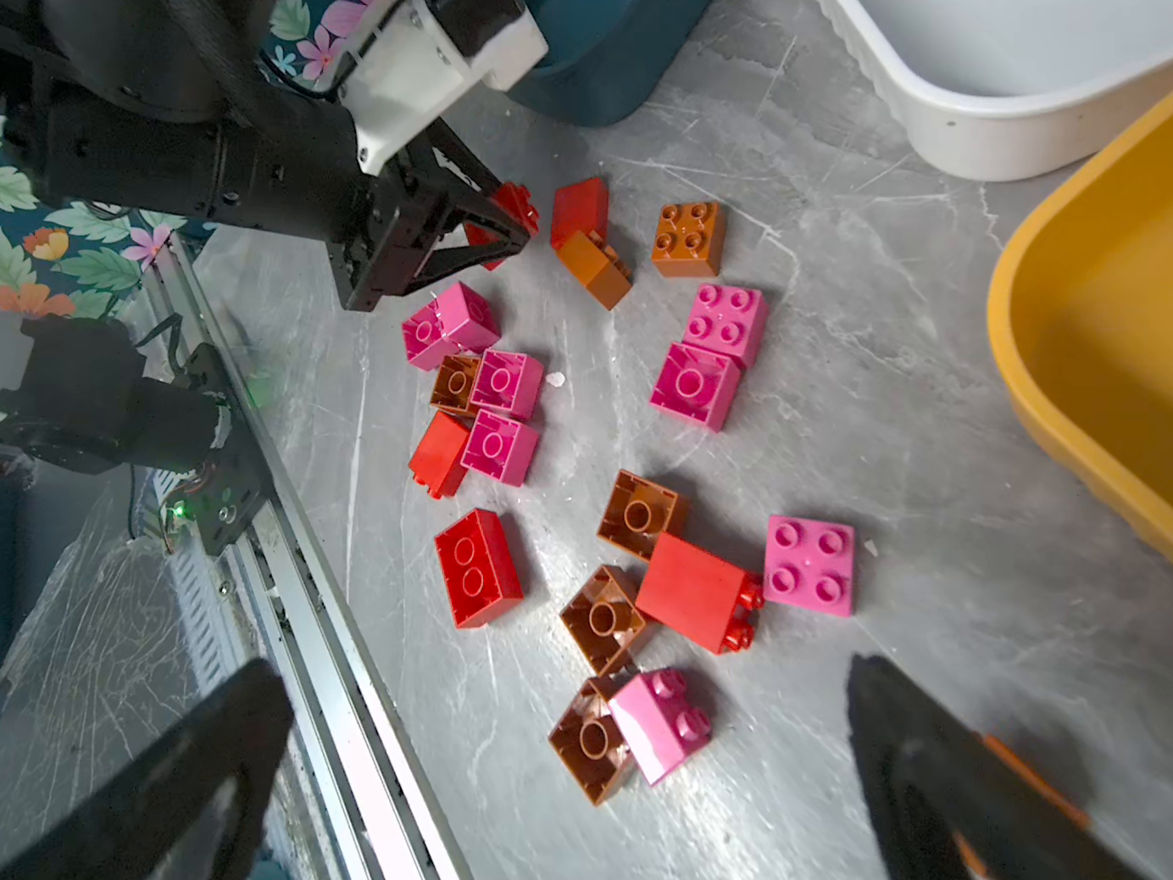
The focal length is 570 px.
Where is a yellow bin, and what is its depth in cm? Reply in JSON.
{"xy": [1165, 281], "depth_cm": 20.7}
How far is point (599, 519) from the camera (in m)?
0.29
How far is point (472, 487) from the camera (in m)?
0.34
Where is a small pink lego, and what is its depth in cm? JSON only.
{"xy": [809, 549], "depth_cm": 22.5}
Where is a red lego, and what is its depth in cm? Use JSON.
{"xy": [697, 595], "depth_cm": 23.0}
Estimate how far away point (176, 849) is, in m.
0.08
